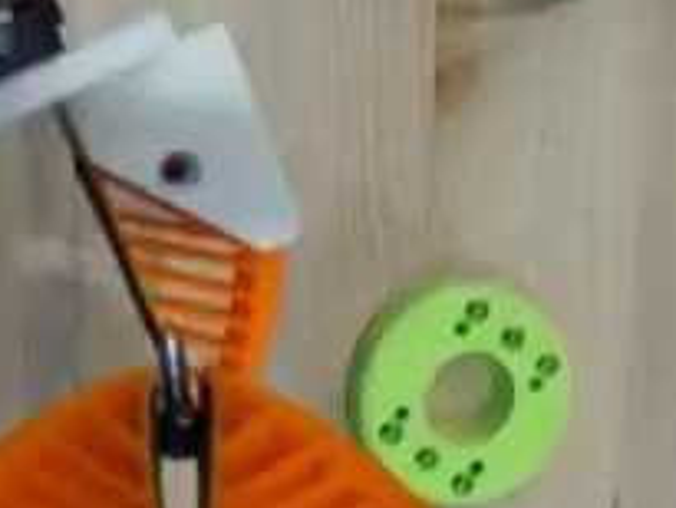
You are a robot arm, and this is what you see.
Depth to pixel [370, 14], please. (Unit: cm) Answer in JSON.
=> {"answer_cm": 47.3}
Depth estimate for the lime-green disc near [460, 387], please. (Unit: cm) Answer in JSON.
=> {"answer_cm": 49.8}
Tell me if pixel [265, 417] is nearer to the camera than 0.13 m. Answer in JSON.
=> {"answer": false}
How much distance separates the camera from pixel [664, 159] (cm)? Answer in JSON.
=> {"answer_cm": 52.2}
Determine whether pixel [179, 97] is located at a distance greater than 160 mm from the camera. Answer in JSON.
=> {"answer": true}
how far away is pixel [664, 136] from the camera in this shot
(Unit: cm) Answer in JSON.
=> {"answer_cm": 52.1}
